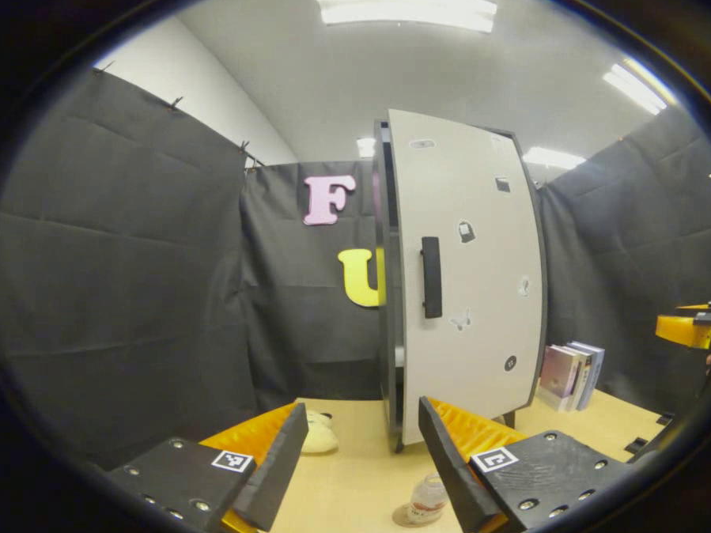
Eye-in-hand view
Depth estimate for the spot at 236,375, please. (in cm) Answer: 91.5 cm
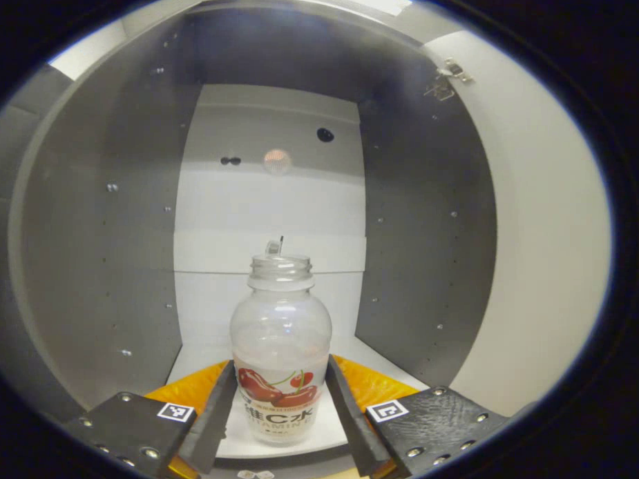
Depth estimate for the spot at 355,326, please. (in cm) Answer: 42.7 cm
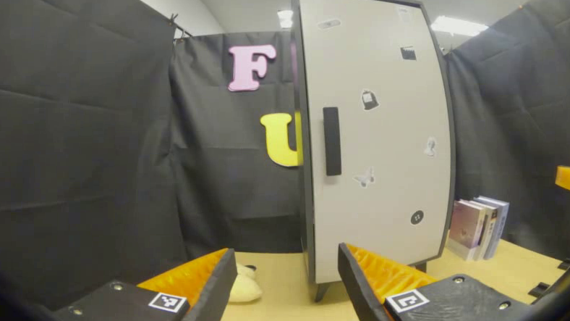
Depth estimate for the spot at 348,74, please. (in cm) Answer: 47.4 cm
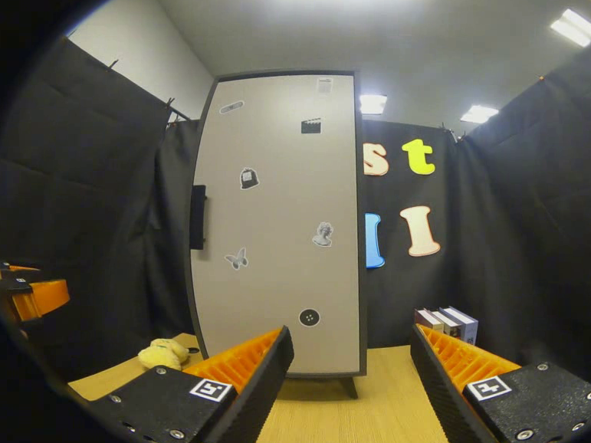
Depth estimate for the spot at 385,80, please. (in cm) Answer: 231.3 cm
